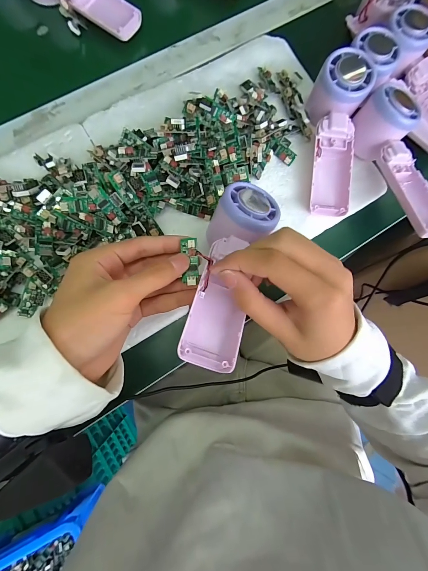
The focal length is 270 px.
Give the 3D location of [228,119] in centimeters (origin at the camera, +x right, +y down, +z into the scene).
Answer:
(1.6, -18.0, 29.0)

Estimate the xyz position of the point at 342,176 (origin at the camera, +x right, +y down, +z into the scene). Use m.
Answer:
(0.142, -0.120, 0.297)

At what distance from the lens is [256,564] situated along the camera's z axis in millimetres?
198

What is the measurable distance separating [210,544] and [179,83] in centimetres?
45.2

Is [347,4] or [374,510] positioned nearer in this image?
[374,510]

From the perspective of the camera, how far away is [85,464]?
634mm

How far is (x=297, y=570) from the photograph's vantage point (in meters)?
0.195

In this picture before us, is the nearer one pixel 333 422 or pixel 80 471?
pixel 333 422

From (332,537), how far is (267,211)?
275 millimetres

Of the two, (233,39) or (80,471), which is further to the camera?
(80,471)

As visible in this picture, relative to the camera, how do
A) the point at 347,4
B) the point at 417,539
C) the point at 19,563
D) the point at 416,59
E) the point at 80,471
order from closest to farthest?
the point at 417,539 → the point at 416,59 → the point at 347,4 → the point at 19,563 → the point at 80,471

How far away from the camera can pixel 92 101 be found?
0.321m

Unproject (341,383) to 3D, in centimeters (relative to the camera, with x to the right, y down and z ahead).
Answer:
(10.7, 8.3, 22.7)

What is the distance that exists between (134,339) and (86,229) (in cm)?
11.8

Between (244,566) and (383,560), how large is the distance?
0.100 m

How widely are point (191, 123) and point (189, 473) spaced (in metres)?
0.374

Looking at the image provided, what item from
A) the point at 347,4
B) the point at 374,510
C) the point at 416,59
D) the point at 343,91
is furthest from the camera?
the point at 347,4

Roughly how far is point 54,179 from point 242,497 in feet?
1.176

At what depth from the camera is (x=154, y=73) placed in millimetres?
331

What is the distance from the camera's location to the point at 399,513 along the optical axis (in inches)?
8.65

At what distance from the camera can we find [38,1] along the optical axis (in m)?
0.331

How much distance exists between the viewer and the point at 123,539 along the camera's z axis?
8.86 inches

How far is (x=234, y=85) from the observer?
0.321m
